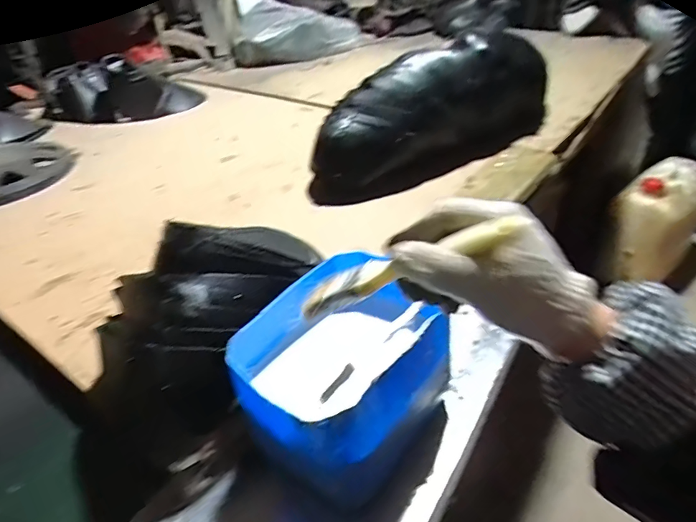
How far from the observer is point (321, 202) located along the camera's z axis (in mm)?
811

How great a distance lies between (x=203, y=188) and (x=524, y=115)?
2.067ft

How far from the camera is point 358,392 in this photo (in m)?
0.341

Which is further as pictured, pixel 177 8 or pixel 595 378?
pixel 177 8

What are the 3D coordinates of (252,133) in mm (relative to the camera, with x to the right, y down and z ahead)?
(-213, -283, 1052)

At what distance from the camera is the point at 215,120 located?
3.612ft

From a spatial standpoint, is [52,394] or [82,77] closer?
[52,394]

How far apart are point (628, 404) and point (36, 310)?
65.0 centimetres

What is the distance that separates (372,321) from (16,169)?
0.815 meters

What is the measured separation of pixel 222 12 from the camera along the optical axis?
1559 mm

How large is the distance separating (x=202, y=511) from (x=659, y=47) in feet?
5.702

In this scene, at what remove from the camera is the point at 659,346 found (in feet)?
0.861

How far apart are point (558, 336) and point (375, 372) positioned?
13.4 centimetres

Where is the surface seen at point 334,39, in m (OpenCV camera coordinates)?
(-0.045, -0.754, 1.614)

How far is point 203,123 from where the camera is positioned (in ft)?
3.567

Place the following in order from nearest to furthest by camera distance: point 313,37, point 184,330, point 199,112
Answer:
point 184,330
point 199,112
point 313,37

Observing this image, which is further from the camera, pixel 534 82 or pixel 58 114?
pixel 58 114

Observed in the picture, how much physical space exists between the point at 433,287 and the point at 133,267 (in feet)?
1.688

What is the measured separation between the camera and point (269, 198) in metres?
0.827

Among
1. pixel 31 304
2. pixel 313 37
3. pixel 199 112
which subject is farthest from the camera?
pixel 313 37

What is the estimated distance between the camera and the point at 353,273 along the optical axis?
0.346 meters

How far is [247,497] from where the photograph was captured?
1.363ft

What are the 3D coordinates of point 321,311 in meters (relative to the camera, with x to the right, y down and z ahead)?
(-0.019, 0.037, 0.350)
